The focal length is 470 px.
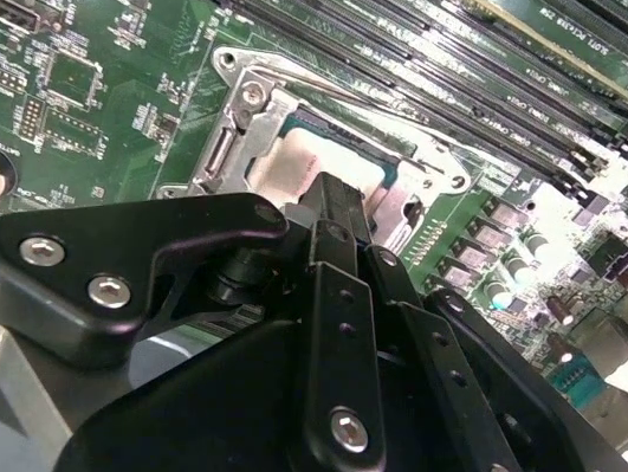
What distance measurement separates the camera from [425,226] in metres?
0.190

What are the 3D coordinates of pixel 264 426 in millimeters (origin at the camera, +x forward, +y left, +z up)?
(66, 7, -27)

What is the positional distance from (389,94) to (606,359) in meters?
0.143

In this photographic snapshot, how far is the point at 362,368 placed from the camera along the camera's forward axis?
7.6cm

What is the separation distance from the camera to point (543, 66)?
157mm

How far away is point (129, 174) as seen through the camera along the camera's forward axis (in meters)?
0.176

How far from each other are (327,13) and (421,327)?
0.345 feet

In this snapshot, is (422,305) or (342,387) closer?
(342,387)

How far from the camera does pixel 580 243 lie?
0.196 metres

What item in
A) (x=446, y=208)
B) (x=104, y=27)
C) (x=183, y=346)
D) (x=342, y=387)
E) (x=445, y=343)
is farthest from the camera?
(x=183, y=346)

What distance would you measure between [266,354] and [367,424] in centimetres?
2.1

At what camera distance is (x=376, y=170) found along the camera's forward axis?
0.556ft

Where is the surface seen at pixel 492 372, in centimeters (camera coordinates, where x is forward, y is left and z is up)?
(10.5, -4.0, -3.0)

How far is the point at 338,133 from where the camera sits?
6.53 inches

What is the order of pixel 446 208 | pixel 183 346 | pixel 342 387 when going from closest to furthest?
pixel 342 387 → pixel 446 208 → pixel 183 346

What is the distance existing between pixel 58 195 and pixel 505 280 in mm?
188

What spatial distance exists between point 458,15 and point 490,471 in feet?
0.441

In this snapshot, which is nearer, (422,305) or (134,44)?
(422,305)

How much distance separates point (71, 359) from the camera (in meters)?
0.066

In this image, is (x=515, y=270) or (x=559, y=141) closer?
(x=559, y=141)

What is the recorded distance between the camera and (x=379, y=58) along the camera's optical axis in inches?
6.14

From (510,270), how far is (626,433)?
0.289 feet

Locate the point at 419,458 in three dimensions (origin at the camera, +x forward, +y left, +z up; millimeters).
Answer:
(74, -16, -35)
